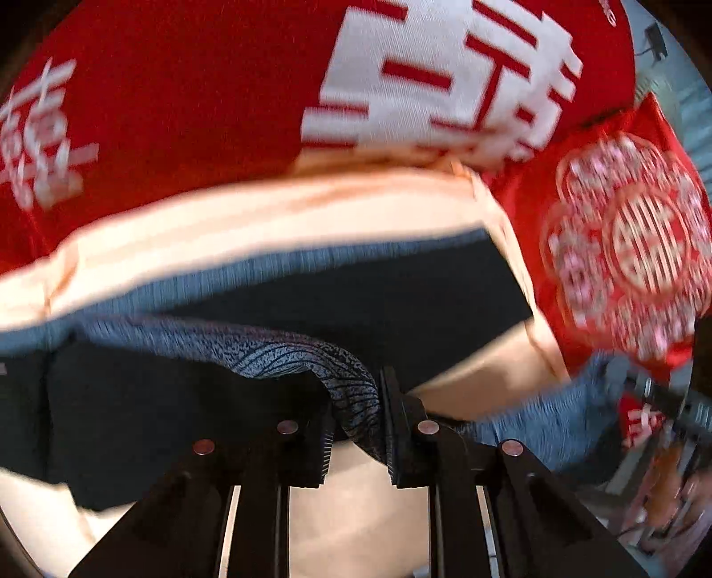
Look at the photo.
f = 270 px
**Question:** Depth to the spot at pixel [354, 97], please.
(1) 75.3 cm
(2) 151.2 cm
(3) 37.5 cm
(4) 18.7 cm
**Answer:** (4)

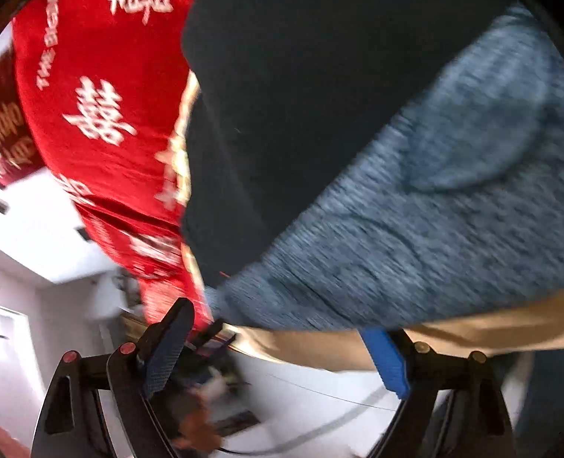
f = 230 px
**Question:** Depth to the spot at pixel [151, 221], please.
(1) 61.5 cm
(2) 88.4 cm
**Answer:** (2)

